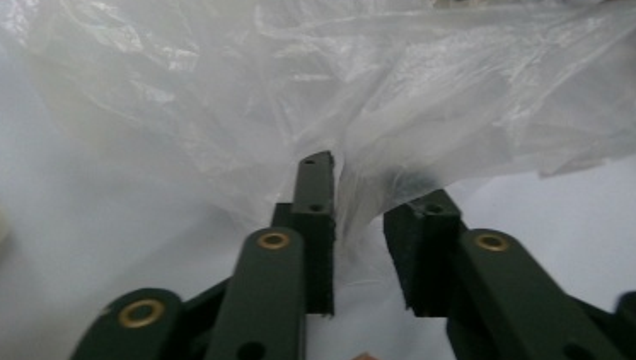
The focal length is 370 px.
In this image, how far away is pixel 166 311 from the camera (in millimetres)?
58

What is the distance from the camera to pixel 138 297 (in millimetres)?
61

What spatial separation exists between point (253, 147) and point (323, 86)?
32mm

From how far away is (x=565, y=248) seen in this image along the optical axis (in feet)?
0.479

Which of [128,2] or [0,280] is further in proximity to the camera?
[128,2]

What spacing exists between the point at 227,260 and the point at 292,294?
0.162 ft

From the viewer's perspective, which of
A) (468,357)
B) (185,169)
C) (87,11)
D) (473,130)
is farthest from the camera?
(87,11)

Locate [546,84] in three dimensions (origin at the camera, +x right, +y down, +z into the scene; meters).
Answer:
(0.062, -0.026, 0.099)

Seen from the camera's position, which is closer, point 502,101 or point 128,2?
point 502,101

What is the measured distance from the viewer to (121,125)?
12.2 cm

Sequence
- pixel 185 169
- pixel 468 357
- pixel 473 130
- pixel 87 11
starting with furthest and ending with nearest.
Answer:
pixel 87 11 → pixel 185 169 → pixel 473 130 → pixel 468 357

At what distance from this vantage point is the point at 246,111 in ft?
0.431

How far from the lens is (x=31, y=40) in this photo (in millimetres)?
128

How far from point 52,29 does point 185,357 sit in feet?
0.430

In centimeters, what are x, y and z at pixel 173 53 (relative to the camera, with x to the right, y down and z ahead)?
(-5.5, -4.8, 14.0)

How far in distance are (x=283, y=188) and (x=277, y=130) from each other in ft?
0.074

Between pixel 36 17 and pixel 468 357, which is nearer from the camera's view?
pixel 468 357

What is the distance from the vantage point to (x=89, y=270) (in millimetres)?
112

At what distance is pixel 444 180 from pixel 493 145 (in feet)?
0.057

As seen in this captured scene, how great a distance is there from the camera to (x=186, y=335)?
0.061 metres

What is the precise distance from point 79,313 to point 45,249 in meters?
0.023

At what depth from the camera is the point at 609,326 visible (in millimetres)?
60

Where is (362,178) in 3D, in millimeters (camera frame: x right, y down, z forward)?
(12, 0, 98)
